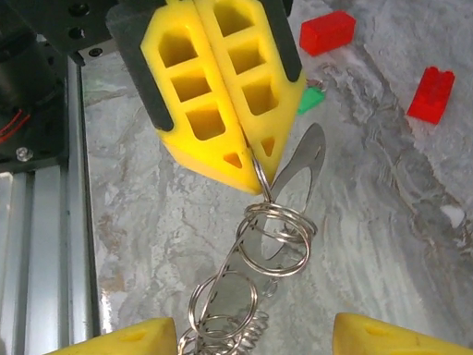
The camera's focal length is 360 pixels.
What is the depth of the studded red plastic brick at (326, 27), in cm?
40.1
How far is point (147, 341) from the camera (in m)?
0.076
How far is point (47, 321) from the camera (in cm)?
25.2
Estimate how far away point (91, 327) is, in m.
0.252
